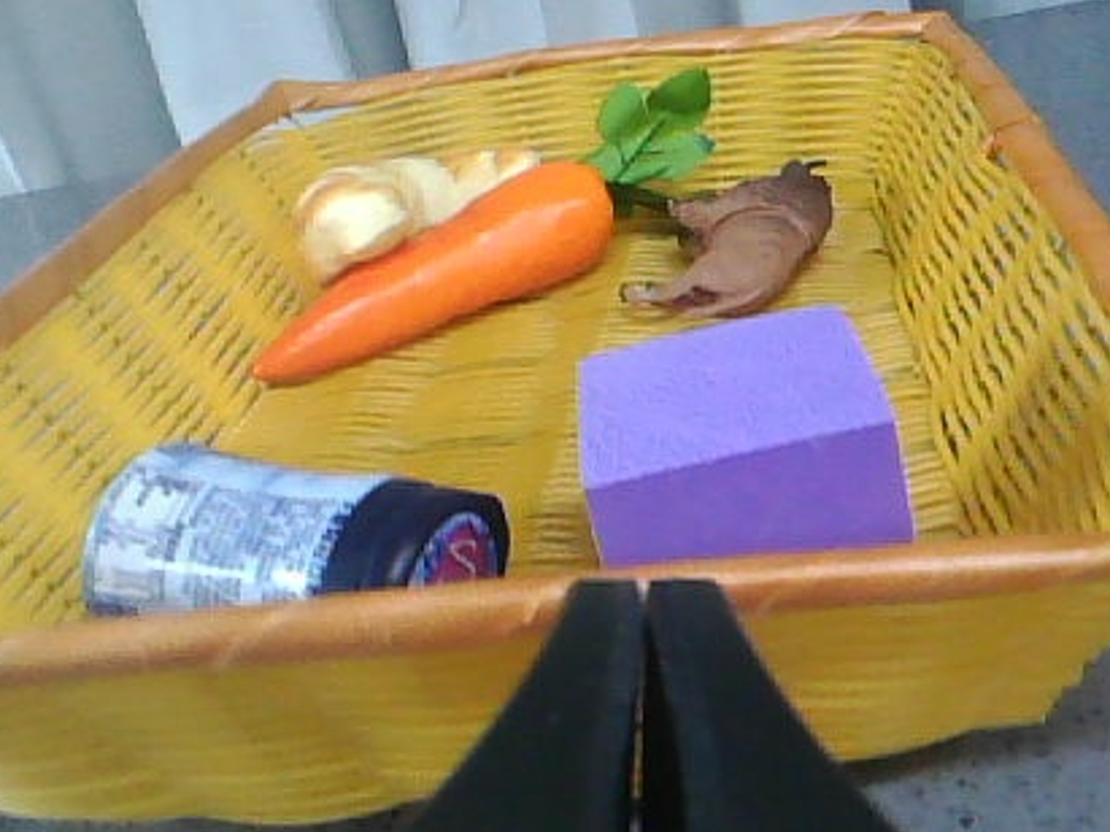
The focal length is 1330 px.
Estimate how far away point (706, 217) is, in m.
0.459
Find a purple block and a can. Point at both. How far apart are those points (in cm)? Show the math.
Purple block: pixel (738, 433), depth ≈ 25.8 cm
Can: pixel (287, 533), depth ≈ 27.6 cm
Offset across the image ≈ 9.5 cm
Depth offset = 27.6 − 25.8 = 1.8 cm
Total distance = √(offset across the image² + depth offset²) = √(9.5² + 1.8²) = 9.7 cm
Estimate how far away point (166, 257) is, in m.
0.431
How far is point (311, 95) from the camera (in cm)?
55.2
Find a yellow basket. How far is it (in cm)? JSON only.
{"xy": [1081, 371], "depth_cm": 28.5}
